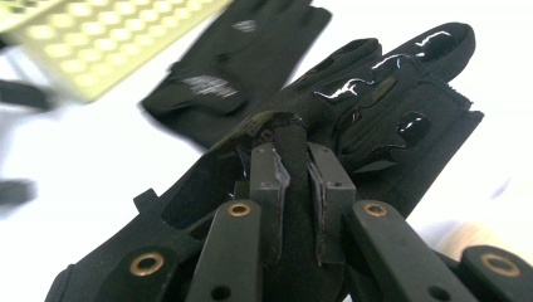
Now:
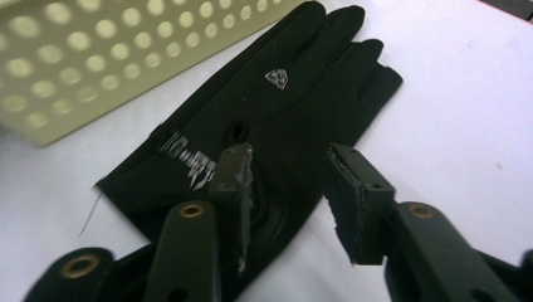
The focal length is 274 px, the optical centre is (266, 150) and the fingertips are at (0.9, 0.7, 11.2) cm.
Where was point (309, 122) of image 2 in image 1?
[268, 49]
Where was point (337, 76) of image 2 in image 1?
[284, 18]
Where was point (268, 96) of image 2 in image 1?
[240, 36]
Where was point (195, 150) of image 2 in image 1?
[201, 74]
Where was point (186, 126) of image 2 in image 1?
[193, 61]
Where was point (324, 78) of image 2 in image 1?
[275, 21]
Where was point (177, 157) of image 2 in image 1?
[189, 80]
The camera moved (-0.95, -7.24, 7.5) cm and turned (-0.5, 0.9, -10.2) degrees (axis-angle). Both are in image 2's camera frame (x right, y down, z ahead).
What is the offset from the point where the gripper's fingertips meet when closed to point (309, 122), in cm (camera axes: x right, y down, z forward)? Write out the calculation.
Same point in image 1: (268, 49)
Lens distortion: small
Without the rotation = (268, 49) rotated by (0.5, -0.9, 10.2) degrees = (282, 48)
Parallax in y = 48 - 122 = -74 px
Pixels from centre = 48 - 150 = -102 px
Depth = (focal length * move down - pixels from centre * move ahead) / parallax = (274 * (-7.24) - (-102) * 7.5) / (-74) = (-1983.76 - (-765)) / (-74) = -1218.76 / (-74) = 16.5 cm
Right of the camera = (x - centre x) * depth / focal length = (309 - 266) * 16.5 / 274 = 2.6 cm
Down from the camera = (y - centre y) * depth / focal length = (122 - 150) * 16.5 / 274 = -1.7 cm
Offset = (right, down, depth) - fingertips = (2.6, -1.7, 16.5) - (0.9, 0.7, 11.2) = (1.7, -2.4, 5.3) cm
Between the fingers? no
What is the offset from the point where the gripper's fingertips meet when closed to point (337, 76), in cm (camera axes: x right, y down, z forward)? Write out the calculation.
Same point in image 1: (284, 18)
Lens distortion: small
Without the rotation = (284, 18) rotated by (0.5, -0.9, 10.2) degrees = (303, 20)
Parallax in y = 20 - 76 = -56 px
Pixels from centre = 20 - 150 = -130 px
Depth = (focal length * move down - pixels from centre * move ahead) / parallax = (274 * (-7.24) - (-130) * 7.5) / (-56) = (-1983.76 - (-975)) / (-56) = -1008.76 / (-56) = 18.0 cm
Right of the camera = (x - centre x) * depth / focal length = (337 - 266) * 18.0 / 274 = 4.7 cm
Down from the camera = (y - centre y) * depth / focal length = (76 - 150) * 18.0 / 274 = -4.9 cm
Offset = (right, down, depth) - fingertips = (4.7, -4.9, 18.0) - (0.9, 0.7, 11.2) = (3.8, -5.6, 6.8) cm
Between the fingers? no
